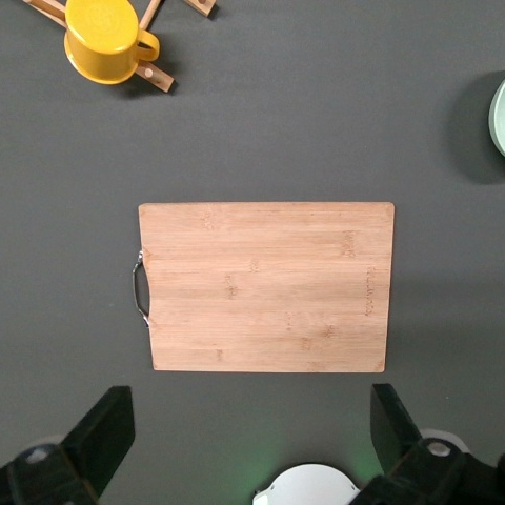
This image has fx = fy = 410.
> Determine the physical width of the wooden cutting board. Measure in millimeters.
324
> i need the depth for the wooden cutting board
Measure in millimeters.
552
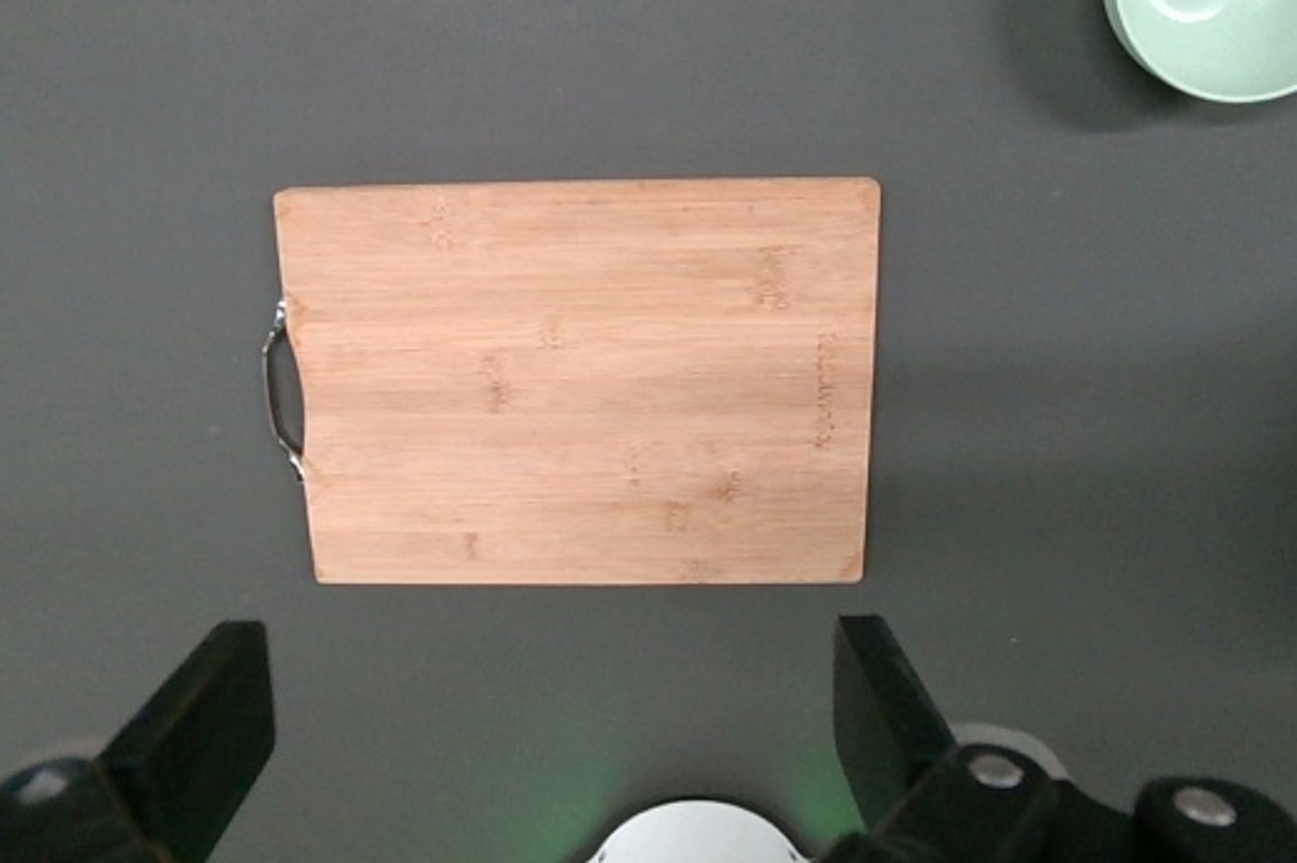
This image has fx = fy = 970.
> i need the depth for the wooden cutting board
Measure in millimeters.
552
